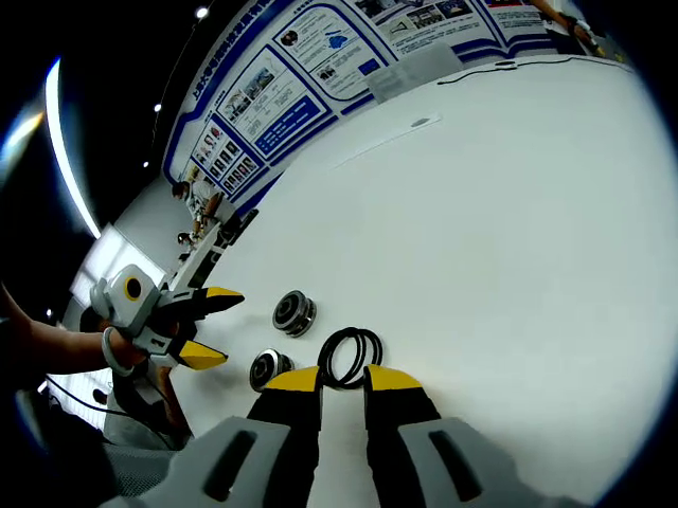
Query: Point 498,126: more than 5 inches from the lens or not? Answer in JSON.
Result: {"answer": true}
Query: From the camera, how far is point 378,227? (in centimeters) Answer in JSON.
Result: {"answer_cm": 22.5}
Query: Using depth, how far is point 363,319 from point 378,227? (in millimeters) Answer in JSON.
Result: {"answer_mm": 102}
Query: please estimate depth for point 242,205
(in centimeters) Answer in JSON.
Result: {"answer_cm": 337.7}
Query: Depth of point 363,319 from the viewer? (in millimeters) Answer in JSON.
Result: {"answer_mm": 161}
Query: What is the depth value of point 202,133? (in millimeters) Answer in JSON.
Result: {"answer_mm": 2318}
